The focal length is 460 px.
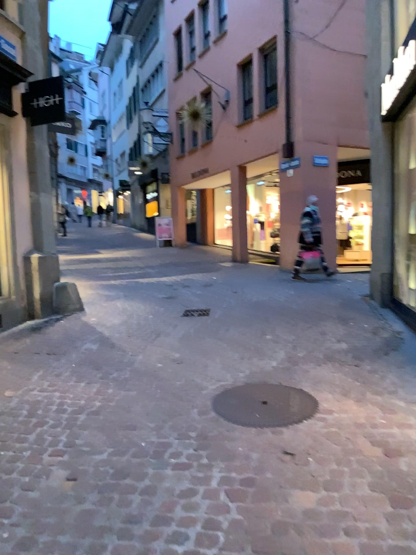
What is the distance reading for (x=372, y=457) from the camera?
7.64 ft

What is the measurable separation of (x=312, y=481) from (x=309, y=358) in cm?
186

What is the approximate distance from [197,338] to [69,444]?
2117 millimetres

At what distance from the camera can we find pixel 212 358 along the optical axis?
409 centimetres

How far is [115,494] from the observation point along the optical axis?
7.07ft

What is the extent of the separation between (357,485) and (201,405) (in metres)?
1.25

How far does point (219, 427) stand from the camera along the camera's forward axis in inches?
110

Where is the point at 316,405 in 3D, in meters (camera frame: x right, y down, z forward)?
(0.71, 0.87, 3.00)

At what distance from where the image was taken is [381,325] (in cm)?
493

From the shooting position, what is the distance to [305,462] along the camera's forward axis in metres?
2.34

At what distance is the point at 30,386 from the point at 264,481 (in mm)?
2170

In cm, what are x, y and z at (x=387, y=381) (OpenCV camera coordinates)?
(131, 80, 334)

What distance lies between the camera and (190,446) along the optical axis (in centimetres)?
257

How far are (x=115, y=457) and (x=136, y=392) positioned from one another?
0.90 m

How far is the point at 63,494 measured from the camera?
7.17ft

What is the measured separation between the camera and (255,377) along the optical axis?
359 centimetres

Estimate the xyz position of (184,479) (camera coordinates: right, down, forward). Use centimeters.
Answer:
(-11, 101, 226)
